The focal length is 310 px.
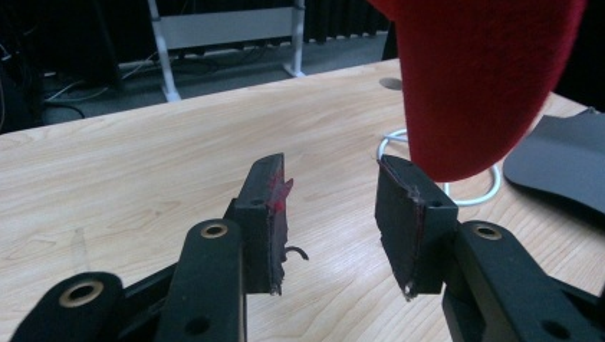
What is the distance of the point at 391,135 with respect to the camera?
396 millimetres

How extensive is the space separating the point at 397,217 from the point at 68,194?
0.32m

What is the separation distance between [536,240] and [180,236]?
32.2 centimetres

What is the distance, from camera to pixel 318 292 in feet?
0.77

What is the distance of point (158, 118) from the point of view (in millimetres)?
400

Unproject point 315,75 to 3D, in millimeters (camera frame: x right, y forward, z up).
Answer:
(22, 534, 164)

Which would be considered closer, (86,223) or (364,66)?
(86,223)

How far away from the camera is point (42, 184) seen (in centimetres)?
29.8

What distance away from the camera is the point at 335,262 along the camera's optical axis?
25.5 centimetres

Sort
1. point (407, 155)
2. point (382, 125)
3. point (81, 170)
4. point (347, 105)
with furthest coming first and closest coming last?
point (347, 105) → point (382, 125) → point (407, 155) → point (81, 170)

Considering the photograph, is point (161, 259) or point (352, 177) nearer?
point (161, 259)

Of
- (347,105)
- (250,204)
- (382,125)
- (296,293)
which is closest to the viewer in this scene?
(250,204)

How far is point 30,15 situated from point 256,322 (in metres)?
1.81

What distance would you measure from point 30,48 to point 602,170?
1.99 meters

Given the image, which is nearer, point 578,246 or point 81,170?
point 578,246

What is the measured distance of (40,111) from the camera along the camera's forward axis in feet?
4.46

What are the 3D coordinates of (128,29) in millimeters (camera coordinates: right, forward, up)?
(-971, 1732, 791)

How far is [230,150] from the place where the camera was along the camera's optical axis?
360mm

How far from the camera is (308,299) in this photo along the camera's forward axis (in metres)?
0.23

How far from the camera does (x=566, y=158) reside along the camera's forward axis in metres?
0.34

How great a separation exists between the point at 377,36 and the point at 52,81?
2307 millimetres

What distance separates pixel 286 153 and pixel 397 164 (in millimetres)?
268

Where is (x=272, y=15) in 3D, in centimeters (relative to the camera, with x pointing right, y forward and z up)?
(-16.0, 165.0, 82.7)
